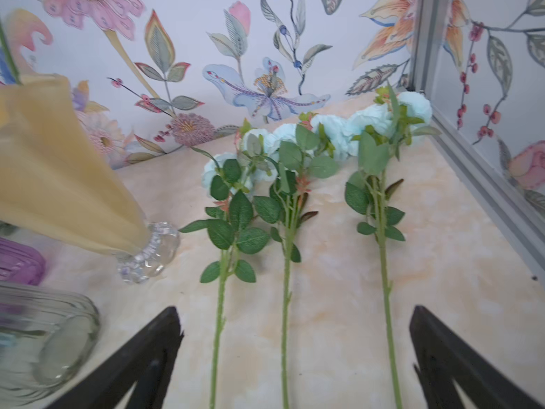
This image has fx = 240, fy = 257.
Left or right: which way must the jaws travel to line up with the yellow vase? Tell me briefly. Left for the yellow vase.
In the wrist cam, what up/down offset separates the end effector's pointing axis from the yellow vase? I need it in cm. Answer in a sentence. It's 0.4 centimeters up.
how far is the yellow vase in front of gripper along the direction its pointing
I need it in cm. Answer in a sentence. The yellow vase is 11.7 centimeters ahead.
